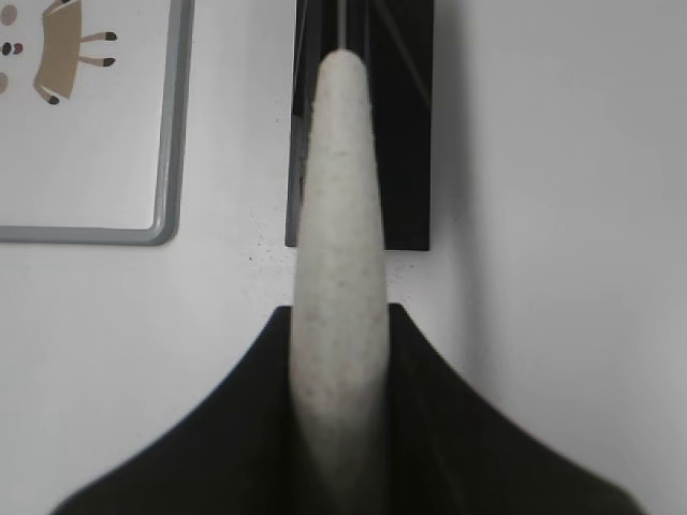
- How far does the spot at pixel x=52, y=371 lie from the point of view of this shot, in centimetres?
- 29.4 cm
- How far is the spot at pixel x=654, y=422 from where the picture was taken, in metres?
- 0.261 m
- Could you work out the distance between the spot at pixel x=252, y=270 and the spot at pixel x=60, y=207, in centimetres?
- 11.6 cm
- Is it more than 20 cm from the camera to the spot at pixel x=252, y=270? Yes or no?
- Yes
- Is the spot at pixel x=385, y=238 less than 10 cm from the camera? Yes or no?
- No
